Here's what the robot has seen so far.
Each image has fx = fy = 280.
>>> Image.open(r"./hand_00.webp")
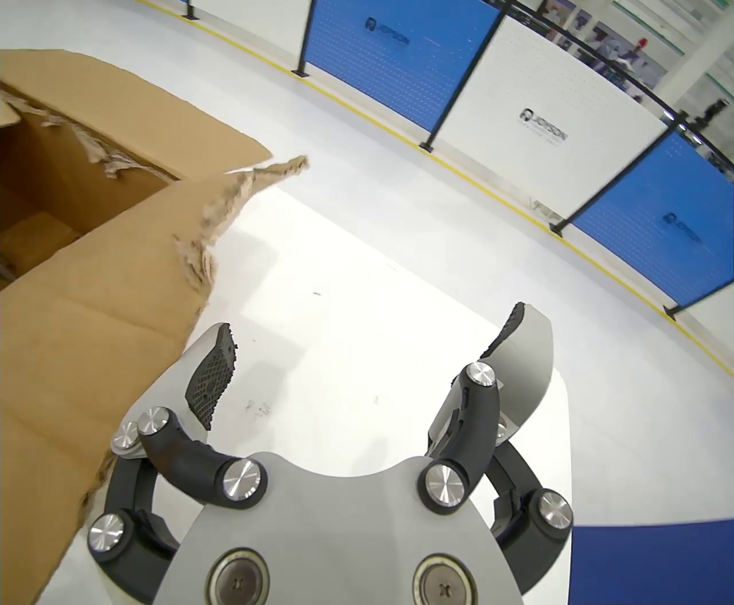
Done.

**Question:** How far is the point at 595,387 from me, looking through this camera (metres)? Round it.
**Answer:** 1.5 m

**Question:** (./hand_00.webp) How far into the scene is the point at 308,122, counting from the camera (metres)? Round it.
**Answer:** 2.0 m

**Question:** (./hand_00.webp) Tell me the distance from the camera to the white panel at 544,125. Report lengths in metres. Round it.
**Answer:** 2.0 m

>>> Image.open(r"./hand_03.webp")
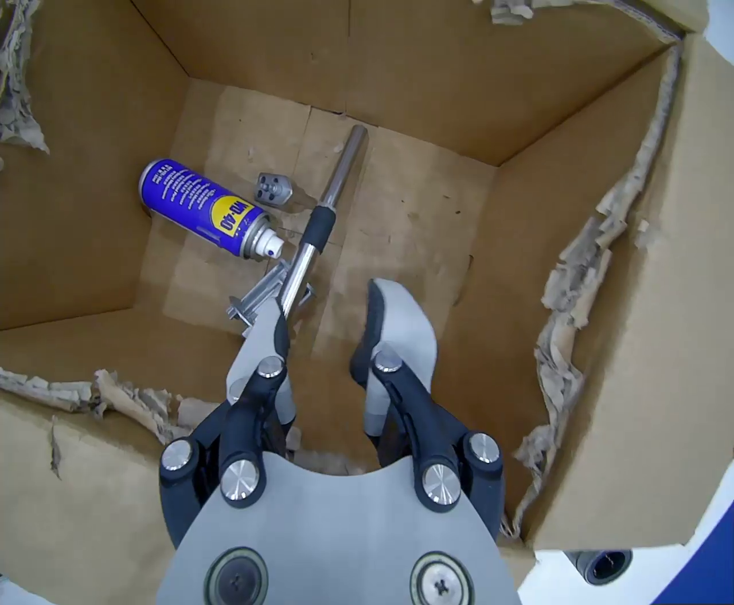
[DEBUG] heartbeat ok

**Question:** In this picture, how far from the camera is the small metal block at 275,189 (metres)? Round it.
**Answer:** 0.5 m

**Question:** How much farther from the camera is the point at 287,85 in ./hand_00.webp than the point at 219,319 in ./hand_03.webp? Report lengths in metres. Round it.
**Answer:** 1.7 m

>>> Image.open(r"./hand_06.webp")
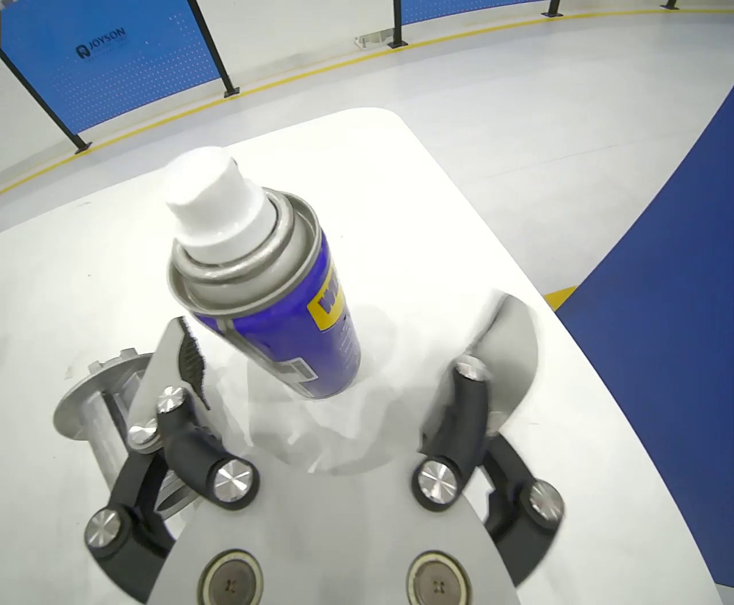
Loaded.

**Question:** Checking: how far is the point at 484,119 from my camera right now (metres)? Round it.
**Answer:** 1.4 m

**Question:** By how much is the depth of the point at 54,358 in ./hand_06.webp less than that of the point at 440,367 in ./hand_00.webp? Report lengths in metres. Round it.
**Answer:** 0.2 m

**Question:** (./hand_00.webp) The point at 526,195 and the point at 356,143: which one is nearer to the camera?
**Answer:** the point at 356,143

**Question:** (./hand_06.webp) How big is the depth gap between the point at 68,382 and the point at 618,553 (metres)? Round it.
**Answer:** 0.1 m

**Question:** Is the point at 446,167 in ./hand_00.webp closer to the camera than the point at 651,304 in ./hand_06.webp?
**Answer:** no

